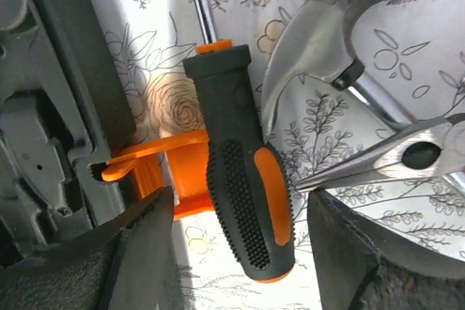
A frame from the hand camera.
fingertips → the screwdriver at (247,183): 0.7 in
